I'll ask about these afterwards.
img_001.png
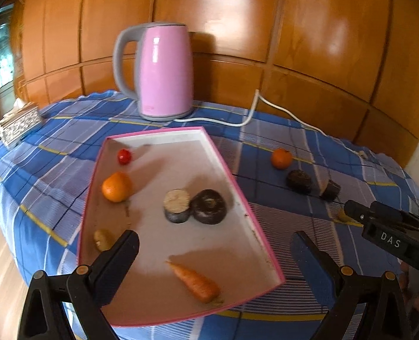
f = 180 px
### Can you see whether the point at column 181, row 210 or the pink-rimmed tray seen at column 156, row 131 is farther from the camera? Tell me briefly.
The pink-rimmed tray seen at column 156, row 131 is deeper.

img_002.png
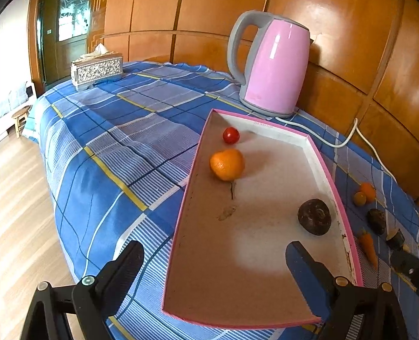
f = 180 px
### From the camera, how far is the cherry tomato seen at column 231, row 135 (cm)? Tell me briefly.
It's 27.4 cm away.

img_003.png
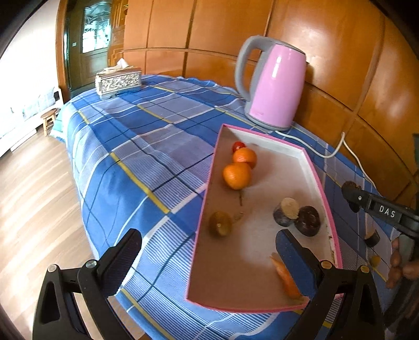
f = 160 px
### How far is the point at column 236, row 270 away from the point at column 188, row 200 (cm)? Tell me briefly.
My estimate is 10.5 cm.

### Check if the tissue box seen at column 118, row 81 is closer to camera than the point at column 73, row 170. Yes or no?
No

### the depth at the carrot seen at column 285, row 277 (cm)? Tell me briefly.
13.9 cm, roughly.

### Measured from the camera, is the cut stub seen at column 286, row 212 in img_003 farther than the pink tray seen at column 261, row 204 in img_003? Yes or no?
No

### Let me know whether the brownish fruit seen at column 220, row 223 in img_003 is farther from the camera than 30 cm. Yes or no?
No

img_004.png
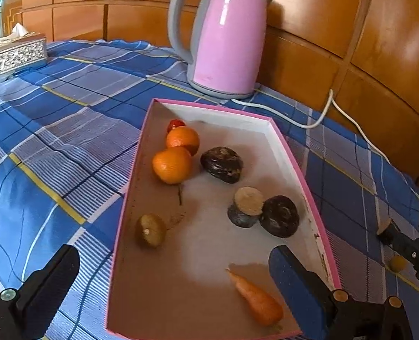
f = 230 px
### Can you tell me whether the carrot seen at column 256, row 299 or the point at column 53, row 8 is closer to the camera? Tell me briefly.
That's the carrot seen at column 256, row 299.

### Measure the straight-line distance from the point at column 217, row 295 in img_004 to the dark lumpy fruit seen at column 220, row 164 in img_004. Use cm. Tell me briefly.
The distance is about 13.6 cm.

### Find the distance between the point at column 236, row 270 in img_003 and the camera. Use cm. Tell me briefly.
About 15.3 cm from the camera.

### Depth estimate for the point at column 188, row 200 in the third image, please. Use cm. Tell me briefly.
About 20.7 cm.

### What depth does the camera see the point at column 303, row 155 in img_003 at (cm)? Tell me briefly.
Close to 29.7 cm.

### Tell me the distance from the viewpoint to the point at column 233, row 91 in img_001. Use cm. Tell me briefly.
Depth: 53.5 cm.

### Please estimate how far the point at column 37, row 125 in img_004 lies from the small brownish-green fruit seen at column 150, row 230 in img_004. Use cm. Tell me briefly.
Just about 25.5 cm.

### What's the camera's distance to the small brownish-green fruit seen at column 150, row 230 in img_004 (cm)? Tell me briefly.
About 17.0 cm.

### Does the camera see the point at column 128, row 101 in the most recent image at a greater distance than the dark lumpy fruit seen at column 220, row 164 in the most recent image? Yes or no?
Yes

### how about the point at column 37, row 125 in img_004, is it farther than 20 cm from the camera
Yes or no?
Yes

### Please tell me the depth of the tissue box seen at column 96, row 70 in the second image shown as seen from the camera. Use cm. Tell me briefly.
43.5 cm from the camera.

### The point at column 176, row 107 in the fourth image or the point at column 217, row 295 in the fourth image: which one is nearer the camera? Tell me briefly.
That would be the point at column 217, row 295 in the fourth image.

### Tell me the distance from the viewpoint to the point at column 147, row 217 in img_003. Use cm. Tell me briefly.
It's roughly 18.7 cm from the lens.

